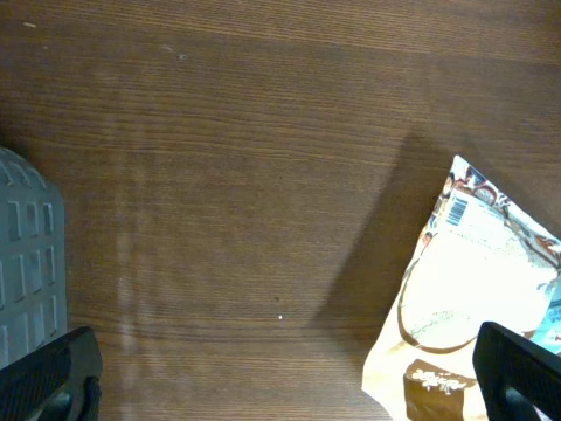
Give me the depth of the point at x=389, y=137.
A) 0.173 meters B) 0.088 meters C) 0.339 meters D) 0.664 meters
C)
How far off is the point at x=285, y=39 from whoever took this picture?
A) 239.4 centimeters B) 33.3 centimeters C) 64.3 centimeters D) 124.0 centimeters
B)
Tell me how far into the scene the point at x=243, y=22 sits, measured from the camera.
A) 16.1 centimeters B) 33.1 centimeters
B)
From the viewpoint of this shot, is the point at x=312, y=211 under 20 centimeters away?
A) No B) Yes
A)
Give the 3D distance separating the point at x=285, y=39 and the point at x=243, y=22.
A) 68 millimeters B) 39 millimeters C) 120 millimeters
B)
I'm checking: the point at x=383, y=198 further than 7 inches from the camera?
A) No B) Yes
B)
